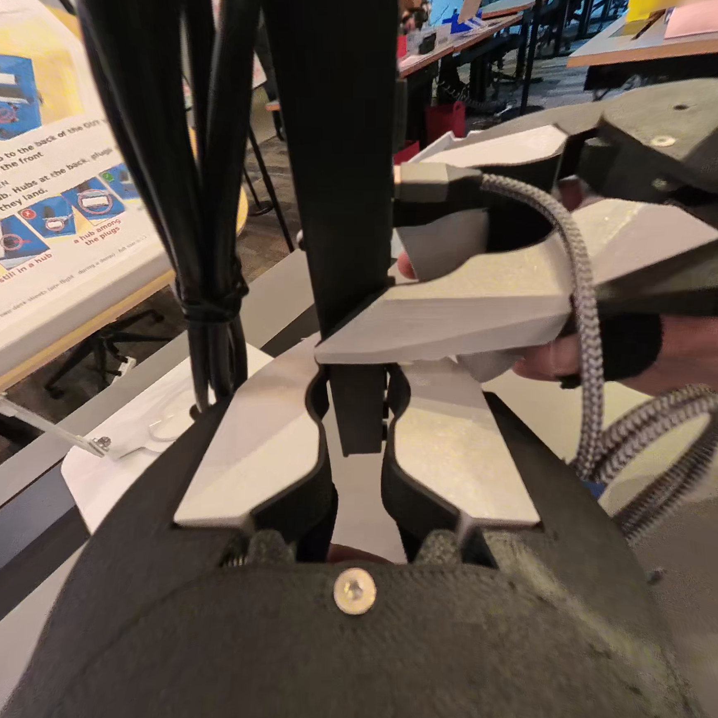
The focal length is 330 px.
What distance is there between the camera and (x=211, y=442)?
0.253 ft

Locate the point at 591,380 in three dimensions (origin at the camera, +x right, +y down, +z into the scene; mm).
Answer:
(52, 5, 75)

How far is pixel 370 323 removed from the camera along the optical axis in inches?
3.45

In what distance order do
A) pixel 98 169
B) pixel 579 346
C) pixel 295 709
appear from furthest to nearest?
pixel 98 169, pixel 579 346, pixel 295 709

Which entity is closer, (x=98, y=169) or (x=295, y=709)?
(x=295, y=709)

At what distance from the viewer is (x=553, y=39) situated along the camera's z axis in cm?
482.5

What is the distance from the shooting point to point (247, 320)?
465mm

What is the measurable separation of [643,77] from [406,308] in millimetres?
1768

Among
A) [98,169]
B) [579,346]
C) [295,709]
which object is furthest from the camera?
[98,169]

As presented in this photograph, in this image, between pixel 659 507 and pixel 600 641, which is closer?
pixel 600 641

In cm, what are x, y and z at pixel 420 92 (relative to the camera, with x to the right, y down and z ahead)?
(49.6, -217.4, 274.0)

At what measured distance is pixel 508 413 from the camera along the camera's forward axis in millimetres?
86

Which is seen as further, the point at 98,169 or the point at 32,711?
the point at 98,169

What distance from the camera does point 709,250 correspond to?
7.8 centimetres

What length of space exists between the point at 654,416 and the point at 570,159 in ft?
0.326

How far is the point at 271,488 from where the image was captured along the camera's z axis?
0.067 m

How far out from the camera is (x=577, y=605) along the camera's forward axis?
0.166 ft

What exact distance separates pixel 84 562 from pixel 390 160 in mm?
90

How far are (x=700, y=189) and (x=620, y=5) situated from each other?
798.8 cm

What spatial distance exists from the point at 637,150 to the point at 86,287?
0.283 m

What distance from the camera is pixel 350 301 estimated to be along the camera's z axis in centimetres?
9.1

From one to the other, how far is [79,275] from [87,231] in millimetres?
34

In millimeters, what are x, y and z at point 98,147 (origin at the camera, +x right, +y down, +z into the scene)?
(-196, -159, 249)
